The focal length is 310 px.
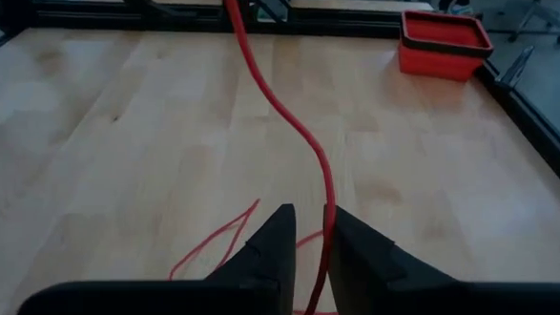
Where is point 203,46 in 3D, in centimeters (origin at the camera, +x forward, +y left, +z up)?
(48.2, 11.8, 17.2)

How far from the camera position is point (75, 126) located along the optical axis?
34.3 cm

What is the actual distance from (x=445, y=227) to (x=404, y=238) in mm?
41

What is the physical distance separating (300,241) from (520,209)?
0.682 feet

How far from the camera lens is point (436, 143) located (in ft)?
1.114

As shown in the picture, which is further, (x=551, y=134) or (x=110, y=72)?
(x=110, y=72)

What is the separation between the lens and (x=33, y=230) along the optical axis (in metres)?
0.251

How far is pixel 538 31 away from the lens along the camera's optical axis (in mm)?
2373

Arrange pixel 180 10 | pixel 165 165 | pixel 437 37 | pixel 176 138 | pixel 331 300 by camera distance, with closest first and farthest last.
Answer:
pixel 331 300 < pixel 165 165 < pixel 176 138 < pixel 437 37 < pixel 180 10

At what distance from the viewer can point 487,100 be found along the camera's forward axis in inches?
15.81

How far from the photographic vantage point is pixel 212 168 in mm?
305

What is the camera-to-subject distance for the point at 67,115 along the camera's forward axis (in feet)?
1.172

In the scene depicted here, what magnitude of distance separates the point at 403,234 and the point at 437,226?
0.108ft

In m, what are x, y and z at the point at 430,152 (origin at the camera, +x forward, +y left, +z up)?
(0.331, -0.162, 0.006)

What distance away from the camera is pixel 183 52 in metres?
0.466

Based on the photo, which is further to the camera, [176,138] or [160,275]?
[176,138]

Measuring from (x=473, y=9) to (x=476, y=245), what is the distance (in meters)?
3.096

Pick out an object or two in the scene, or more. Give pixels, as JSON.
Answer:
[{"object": "red cord", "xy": [297, 124]}]
